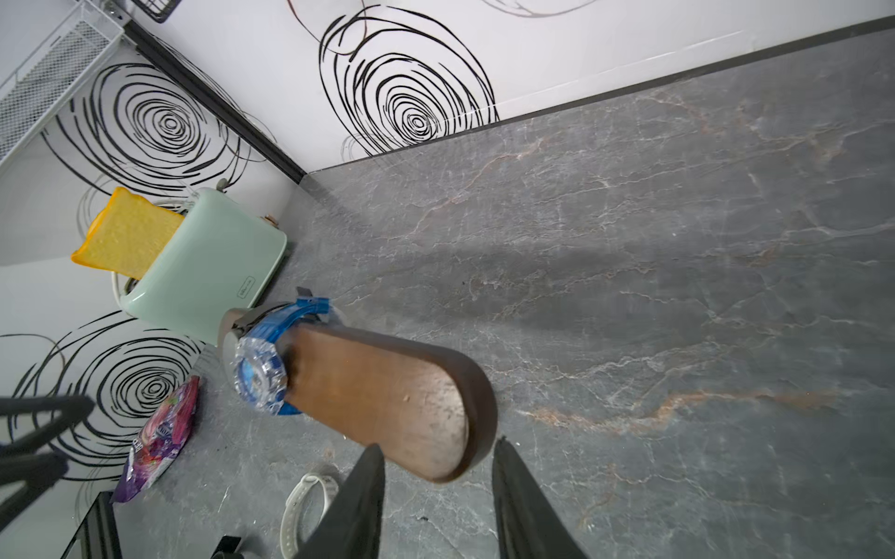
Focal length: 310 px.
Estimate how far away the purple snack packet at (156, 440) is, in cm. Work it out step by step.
Physical size ≈ 7.2 cm
Opposite edges: (141, 429), (177, 455)
Apparent size = √((177 - 141)² + (455 - 429)²) = 44 px
Distance from the camera = focal length × physical size / apparent size = 310 × 7.2 / 44 = 50.7 cm
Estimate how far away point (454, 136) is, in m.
0.491
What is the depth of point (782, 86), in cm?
25.1
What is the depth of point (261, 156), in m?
0.765
